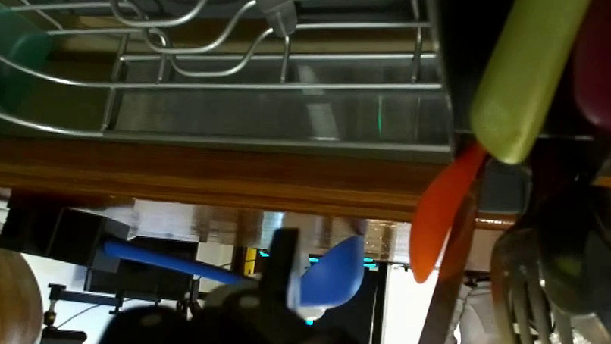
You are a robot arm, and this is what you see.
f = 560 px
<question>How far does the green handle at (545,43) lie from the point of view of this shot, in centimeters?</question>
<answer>11.0 cm</answer>
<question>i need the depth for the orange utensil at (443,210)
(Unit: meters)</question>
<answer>0.197 m</answer>
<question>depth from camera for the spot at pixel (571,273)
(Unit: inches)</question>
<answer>6.2 in</answer>
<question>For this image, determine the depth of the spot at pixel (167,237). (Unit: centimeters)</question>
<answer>59.3 cm</answer>
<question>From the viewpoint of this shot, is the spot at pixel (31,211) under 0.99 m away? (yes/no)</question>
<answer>Yes</answer>
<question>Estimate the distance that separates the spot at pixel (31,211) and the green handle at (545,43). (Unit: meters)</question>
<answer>0.443 m</answer>
